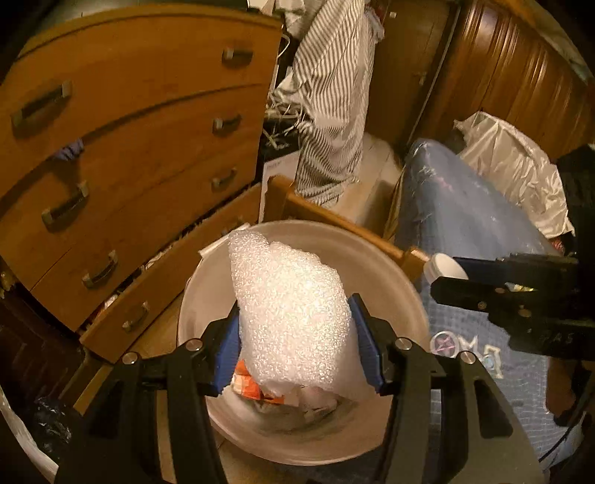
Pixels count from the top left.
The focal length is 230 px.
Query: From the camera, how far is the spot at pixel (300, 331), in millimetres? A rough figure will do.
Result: 89 mm.
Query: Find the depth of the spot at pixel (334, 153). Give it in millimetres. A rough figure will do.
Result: 1043 mm.
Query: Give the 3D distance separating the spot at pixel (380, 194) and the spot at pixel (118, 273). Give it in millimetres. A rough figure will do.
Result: 1382 mm.
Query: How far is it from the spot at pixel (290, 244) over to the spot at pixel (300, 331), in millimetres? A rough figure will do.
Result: 179 mm.
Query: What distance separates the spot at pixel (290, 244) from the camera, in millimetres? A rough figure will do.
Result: 264 mm.
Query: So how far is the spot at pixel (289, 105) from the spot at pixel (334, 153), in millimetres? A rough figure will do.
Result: 358 mm.
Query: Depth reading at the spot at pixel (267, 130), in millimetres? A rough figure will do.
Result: 718 mm.
